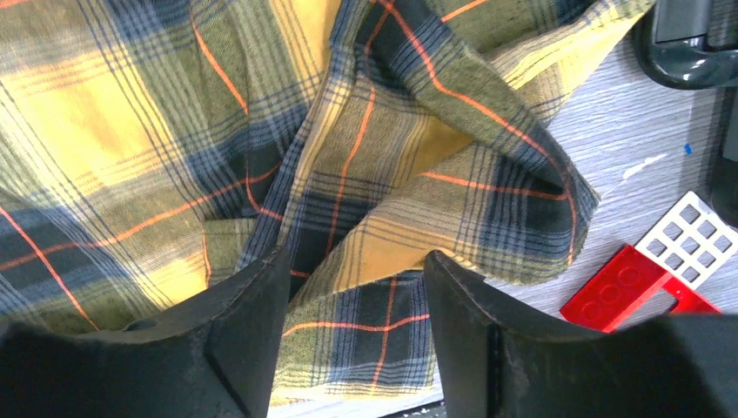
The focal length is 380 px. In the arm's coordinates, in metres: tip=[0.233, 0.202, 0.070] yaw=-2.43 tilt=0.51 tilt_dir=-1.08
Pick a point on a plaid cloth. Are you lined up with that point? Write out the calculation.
Plaid cloth: pixel (229, 128)
Where the gripper would land: (353, 245)
Error right in the image ~ -0.053 m
Error up in the image ~ 0.044 m
Image right, in the arm's axes = (cos(yaw), sin(yaw)) = (cos(-2.43), sin(-2.43)) = (-0.757, -0.653)
Image up, in the arm's axes = (-sin(yaw), cos(yaw)) = (0.653, -0.757)
Move = error right * image right + error up * image up = -0.053 * (-0.757, -0.653) + 0.044 * (0.653, -0.757) = (0.069, 0.001) m
New position = tip + move = (0.233, 0.202) + (0.069, 0.001) = (0.302, 0.203) m
Distance to move = sqrt(0.069**2 + 0.001**2) = 0.069 m
Lined up (within 0.02 m)? 0.069 >= 0.02, so no
